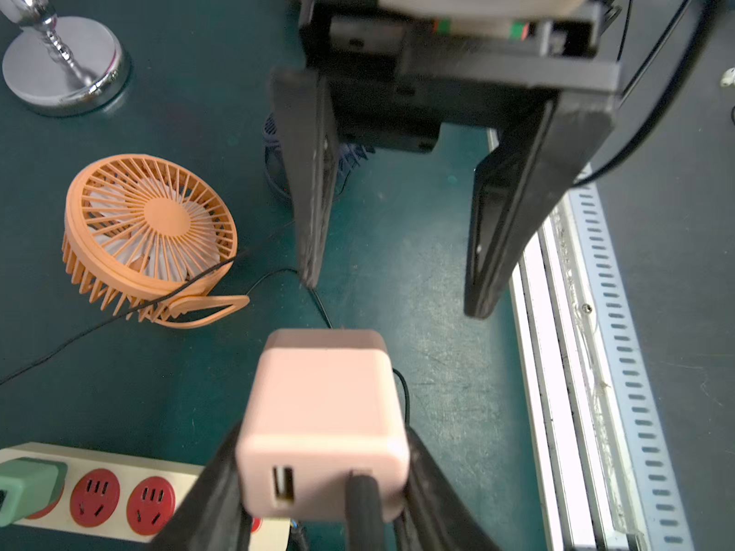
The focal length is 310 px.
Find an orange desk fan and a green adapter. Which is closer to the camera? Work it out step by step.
Orange desk fan: pixel (149, 222), depth: about 24.6 cm
Green adapter: pixel (30, 479), depth: about 21.3 cm
Compare the depths: 21.3 < 24.6
Answer: green adapter
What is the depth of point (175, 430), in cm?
28.5
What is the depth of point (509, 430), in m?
0.302
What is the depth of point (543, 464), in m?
0.294
